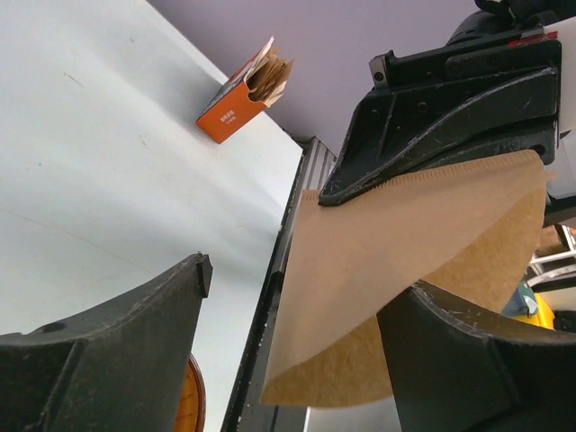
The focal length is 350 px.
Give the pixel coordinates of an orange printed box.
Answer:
[236,103]

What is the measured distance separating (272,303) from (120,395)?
1.674ft

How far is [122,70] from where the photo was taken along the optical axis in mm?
532

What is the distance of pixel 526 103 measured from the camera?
16.5 centimetres

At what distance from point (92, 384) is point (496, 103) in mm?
191

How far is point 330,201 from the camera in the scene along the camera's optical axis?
0.178 m

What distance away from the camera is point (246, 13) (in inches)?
26.33

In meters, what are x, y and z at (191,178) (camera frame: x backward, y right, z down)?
(-0.553, -0.157, -0.063)

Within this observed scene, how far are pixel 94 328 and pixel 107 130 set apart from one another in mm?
479

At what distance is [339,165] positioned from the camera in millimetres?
195

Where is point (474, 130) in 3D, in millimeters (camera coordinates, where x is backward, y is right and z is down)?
(-174, 91, -44)

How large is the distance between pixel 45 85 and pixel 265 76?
0.294 metres

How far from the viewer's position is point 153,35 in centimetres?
60.0

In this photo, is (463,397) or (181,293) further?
(181,293)

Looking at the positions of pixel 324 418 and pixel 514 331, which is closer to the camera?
pixel 514 331

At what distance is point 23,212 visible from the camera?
0.377 meters

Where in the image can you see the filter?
(396, 252)

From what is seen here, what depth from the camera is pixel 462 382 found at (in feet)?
0.233

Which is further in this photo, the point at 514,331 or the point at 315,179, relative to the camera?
the point at 315,179
